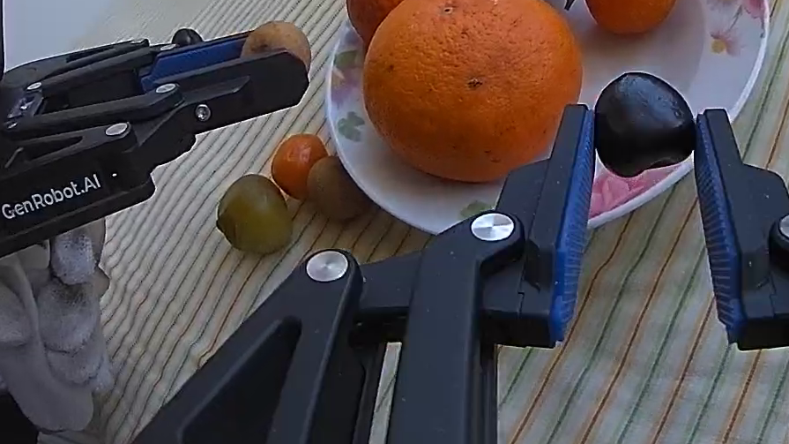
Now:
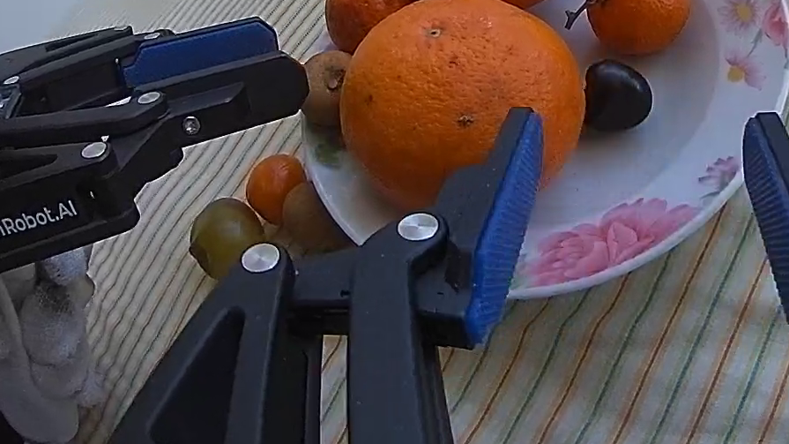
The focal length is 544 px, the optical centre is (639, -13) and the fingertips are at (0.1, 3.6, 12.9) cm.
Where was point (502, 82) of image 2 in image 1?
[507, 50]
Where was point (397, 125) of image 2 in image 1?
[415, 89]
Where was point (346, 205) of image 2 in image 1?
[367, 171]
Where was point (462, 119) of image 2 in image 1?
[472, 81]
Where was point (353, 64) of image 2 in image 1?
[375, 40]
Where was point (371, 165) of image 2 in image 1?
[391, 131]
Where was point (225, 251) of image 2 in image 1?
[253, 222]
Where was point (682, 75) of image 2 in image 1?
[671, 48]
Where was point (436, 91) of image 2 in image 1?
[450, 58]
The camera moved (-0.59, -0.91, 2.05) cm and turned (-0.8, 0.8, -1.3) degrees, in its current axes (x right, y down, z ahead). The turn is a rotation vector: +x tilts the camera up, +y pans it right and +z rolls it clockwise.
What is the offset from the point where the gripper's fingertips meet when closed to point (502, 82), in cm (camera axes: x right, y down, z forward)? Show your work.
Match in image 1: (507, 50)
Lens distortion: small
Without the rotation = (507, 50) rotated by (0.8, -0.8, 1.3) degrees = (498, 39)
Parallax in y = 39 - 82 = -43 px
Pixels from centre = 39 - (-13) = 52 px
Depth = (focal length * move down - pixels from centre * move ahead) / parallax = (544 * (-0.91) - 52 * 2.05) / (-43) = (-495.04 - 106.6) / (-43) = -601.64 / (-43) = 14.0 cm
Right of the camera: about -3.7 cm
Down from the camera: about 2.5 cm
From the fingertips = (right, down, depth) - fingertips = (-3.7, 2.5, 14.0) - (0.1, 3.6, 12.9) = (-3.8, -1.1, 1.1) cm
Is that point where the fingertips would close? maybe
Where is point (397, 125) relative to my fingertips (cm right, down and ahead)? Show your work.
Match in image 1: (415, 89)
Lens distortion: too large to triangulate
Estimated depth: about 12.5 cm
Right of the camera: about -6.1 cm
Down from the camera: about 3.5 cm
From the fingertips = (right, down, depth) - fingertips = (-6.1, 3.5, 12.5) - (0.1, 3.6, 12.9) = (-6.2, -0.1, -0.4) cm
Is that point where the fingertips would close? no
